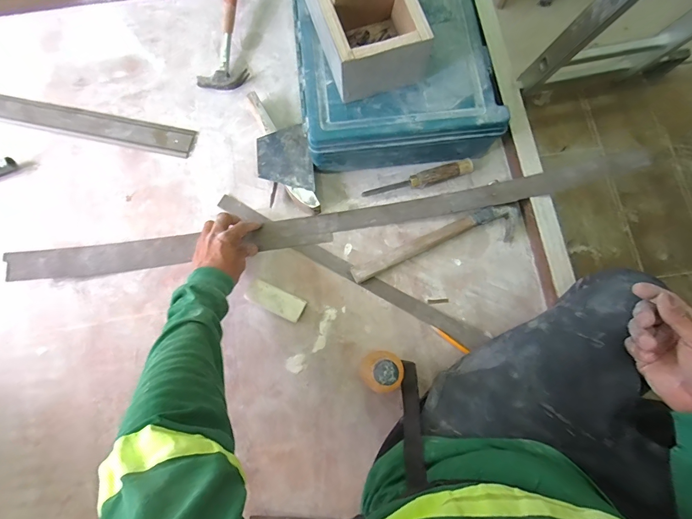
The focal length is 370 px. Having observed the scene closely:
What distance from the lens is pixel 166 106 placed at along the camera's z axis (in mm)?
747

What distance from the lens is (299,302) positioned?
0.63 meters

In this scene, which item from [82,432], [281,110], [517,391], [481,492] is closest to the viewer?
[481,492]

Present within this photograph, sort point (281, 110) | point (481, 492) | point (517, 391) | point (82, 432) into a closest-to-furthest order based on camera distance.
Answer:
point (481, 492) → point (517, 391) → point (82, 432) → point (281, 110)

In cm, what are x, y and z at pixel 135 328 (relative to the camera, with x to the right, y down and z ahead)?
(-37.2, 12.3, 64.4)

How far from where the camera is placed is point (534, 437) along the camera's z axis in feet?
1.47

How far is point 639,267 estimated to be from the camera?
1.03 meters

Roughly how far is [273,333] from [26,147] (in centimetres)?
62.6

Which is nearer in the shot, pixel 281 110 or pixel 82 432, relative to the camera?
pixel 82 432

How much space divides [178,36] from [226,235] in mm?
544

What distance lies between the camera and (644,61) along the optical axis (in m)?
1.05

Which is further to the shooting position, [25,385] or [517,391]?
[25,385]

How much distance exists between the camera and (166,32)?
2.635 ft

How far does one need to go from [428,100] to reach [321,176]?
0.23 meters

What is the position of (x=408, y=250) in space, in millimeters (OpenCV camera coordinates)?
(108, -15, 637)

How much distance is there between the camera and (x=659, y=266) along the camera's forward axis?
105.6cm

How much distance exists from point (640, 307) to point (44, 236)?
3.123ft

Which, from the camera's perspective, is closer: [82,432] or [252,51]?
[82,432]

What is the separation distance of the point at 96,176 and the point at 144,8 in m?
0.40

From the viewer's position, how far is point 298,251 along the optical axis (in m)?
0.66

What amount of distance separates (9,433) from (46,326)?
173 millimetres

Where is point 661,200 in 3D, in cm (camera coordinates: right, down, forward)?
(89.9, -16.7, 104.1)

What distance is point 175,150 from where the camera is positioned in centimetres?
71.4
